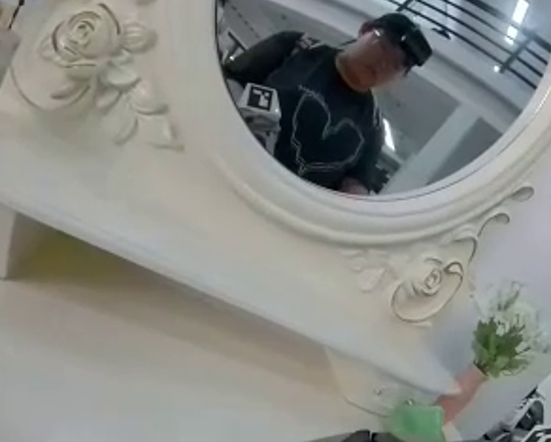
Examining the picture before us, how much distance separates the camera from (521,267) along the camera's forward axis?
37.3cm

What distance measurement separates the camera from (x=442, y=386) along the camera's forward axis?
0.306 meters

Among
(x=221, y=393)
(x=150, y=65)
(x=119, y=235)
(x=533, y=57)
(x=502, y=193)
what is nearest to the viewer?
(x=119, y=235)

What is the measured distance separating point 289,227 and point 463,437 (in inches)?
29.36

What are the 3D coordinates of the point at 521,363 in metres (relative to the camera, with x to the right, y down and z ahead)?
(0.374, 0.208, 0.291)

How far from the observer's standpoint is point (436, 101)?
2649 mm

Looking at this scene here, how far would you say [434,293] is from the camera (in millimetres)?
389

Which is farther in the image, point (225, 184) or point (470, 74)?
point (470, 74)

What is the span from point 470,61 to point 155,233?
344.7 centimetres

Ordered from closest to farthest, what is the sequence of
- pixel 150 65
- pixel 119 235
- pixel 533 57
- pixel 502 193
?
pixel 119 235 → pixel 150 65 → pixel 502 193 → pixel 533 57

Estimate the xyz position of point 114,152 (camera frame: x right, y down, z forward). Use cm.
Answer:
(-16.5, -7.4, 29.8)

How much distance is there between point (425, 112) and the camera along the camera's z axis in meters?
2.724

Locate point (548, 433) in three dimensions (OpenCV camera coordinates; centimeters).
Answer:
(24.9, 19.3, 13.5)

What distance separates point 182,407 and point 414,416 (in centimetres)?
26.5

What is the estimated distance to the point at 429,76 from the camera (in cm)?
265.8

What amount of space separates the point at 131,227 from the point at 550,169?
0.550 meters

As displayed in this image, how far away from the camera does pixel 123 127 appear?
292 mm

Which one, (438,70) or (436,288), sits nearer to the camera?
(436,288)

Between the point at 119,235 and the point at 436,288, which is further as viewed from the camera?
the point at 436,288

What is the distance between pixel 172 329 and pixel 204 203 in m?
0.136

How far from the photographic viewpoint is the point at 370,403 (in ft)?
0.997

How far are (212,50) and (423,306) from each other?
44.1 centimetres

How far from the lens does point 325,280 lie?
1.212 ft
